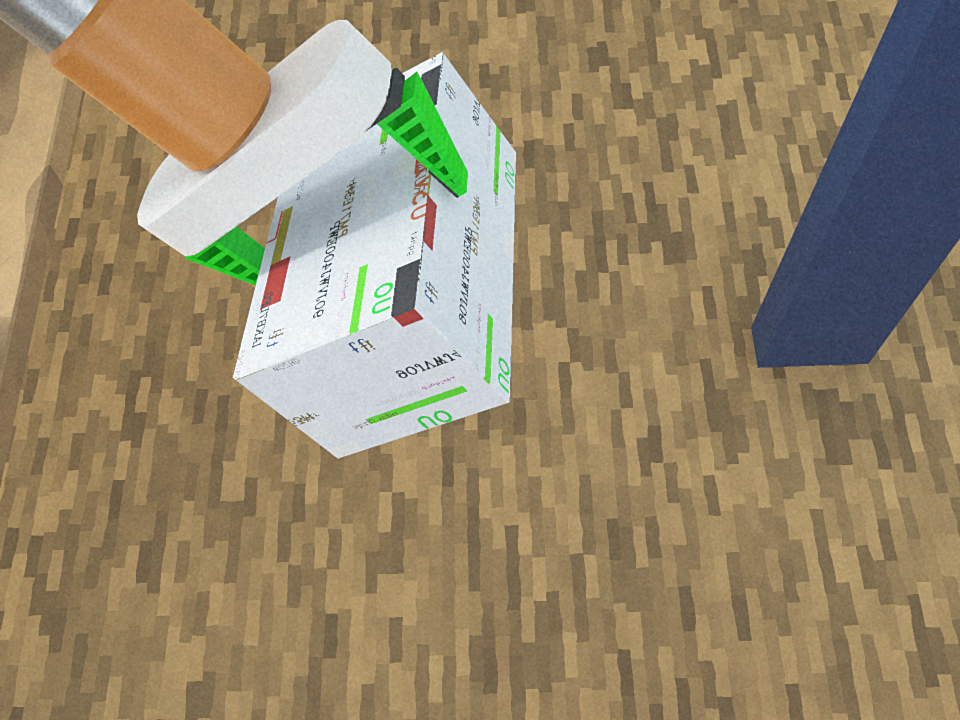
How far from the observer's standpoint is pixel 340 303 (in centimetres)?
37.8

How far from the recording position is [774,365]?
166.7 centimetres

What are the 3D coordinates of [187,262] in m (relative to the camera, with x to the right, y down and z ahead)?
(-0.548, -0.183, 1.818)

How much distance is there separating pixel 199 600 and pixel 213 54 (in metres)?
1.323

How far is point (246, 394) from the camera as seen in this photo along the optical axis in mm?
1692

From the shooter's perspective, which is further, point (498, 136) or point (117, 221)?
point (117, 221)

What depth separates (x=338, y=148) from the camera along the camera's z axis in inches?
14.37

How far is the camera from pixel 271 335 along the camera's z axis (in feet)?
1.286

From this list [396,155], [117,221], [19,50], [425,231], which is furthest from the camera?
[117,221]

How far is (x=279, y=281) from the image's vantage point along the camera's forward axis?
41.3 cm

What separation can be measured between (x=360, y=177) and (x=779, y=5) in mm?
1887

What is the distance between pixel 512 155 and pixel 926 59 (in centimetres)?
72.4

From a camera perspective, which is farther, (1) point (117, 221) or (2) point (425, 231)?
(1) point (117, 221)

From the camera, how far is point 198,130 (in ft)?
1.186

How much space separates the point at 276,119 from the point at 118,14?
6.3cm

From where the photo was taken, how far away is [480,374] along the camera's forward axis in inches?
15.01

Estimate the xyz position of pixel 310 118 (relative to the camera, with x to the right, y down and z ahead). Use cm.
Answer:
(-6.2, -8.8, 35.5)
